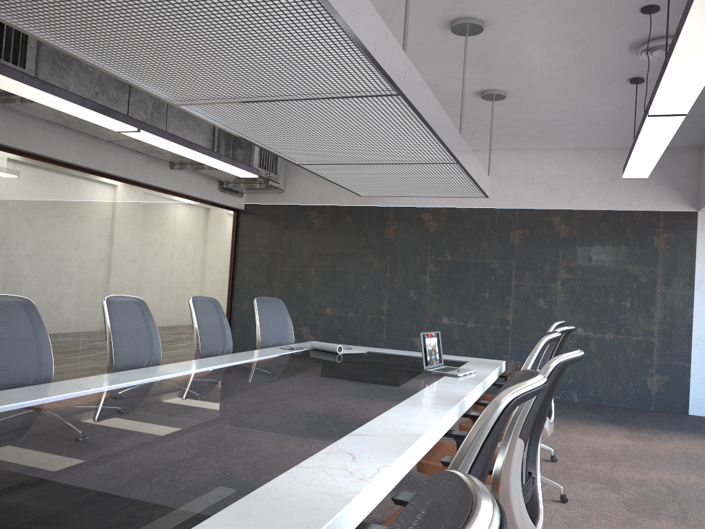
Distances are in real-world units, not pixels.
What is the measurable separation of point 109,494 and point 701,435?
655cm

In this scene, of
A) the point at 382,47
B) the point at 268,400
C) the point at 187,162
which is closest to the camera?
the point at 382,47

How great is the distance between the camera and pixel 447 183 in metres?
5.56

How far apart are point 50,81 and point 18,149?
1.26 m

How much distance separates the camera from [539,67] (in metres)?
5.36

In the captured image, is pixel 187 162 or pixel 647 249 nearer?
pixel 187 162

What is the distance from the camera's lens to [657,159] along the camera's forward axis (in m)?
4.70

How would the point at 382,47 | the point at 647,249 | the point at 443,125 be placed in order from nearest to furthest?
the point at 382,47 < the point at 443,125 < the point at 647,249

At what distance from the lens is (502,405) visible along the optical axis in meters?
1.20

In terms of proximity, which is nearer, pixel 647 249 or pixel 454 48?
pixel 454 48

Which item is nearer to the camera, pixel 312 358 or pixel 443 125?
pixel 443 125

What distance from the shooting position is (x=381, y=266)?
29.7ft

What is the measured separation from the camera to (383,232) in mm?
9070

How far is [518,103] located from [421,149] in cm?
263

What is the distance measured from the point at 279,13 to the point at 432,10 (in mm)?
2497

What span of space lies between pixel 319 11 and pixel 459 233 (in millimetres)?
6709

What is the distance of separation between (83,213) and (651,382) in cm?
718

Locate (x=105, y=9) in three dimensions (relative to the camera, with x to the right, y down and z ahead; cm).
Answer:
(-93, -96, 231)

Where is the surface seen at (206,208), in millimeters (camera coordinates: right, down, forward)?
(-2181, -837, 9103)

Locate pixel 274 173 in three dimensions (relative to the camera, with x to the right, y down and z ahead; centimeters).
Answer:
(-103, -121, 808)

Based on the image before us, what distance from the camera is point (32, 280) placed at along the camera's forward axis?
20.5 ft

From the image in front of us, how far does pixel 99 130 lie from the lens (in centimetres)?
594

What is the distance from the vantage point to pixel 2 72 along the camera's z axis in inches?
146
